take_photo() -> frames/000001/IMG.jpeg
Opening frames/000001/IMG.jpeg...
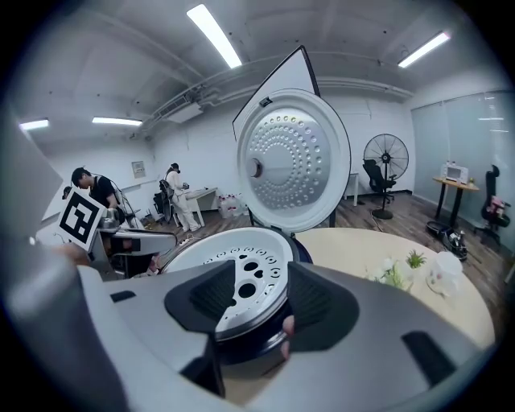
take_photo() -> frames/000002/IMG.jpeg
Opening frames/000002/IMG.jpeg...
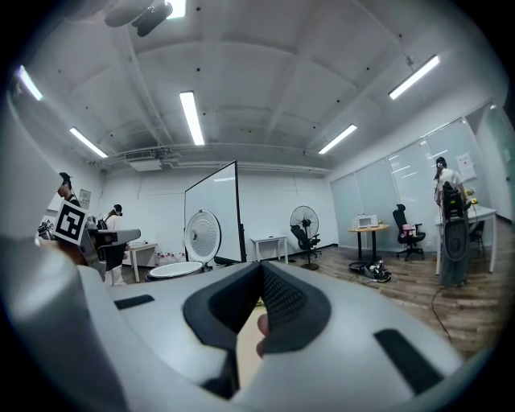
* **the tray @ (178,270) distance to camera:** 46 cm
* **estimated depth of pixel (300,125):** 303 cm
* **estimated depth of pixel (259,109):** 246 cm
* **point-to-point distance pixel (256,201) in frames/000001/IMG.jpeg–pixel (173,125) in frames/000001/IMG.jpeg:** 445 cm
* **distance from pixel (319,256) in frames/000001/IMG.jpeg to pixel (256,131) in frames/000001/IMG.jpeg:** 46 cm
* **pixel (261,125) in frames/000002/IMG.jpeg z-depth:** 298 cm
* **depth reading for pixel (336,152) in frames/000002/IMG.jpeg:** 370 cm
